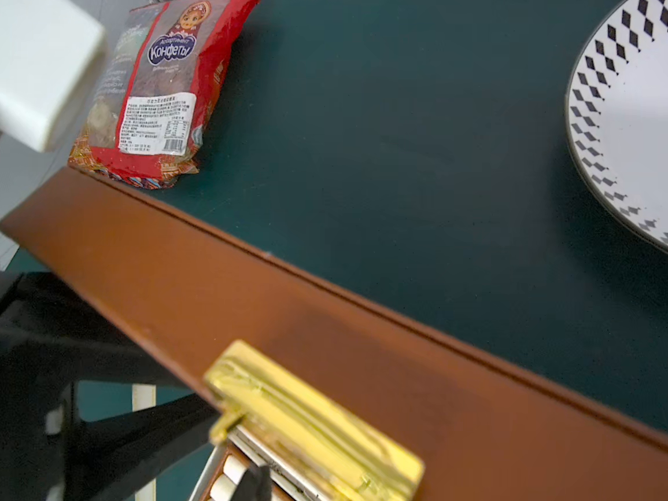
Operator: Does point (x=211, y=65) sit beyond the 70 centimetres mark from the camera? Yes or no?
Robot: No
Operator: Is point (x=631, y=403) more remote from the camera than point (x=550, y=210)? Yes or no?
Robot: No
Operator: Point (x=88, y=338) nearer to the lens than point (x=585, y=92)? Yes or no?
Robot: Yes
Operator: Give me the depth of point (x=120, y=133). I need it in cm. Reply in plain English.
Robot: Point (x=120, y=133) sits 42.2 centimetres from the camera.
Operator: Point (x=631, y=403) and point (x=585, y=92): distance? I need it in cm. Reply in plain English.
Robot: Point (x=585, y=92) lies at a distance from point (x=631, y=403) of about 17.9 centimetres.
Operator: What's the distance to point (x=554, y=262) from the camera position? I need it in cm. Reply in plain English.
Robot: Measured from the camera, point (x=554, y=262) is 27.1 centimetres away.
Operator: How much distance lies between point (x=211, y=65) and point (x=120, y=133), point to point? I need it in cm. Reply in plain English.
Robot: From point (x=211, y=65) to point (x=120, y=133) it is 12.5 centimetres.
